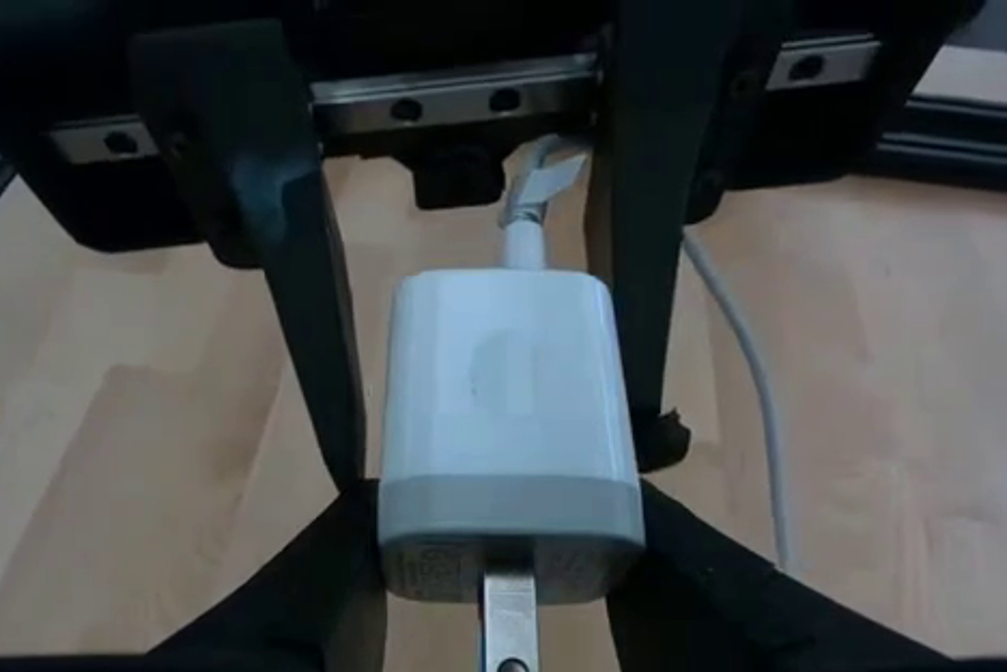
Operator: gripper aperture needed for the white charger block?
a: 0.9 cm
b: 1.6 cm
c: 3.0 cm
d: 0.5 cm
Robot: c: 3.0 cm
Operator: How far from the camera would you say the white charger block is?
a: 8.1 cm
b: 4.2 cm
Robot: a: 8.1 cm
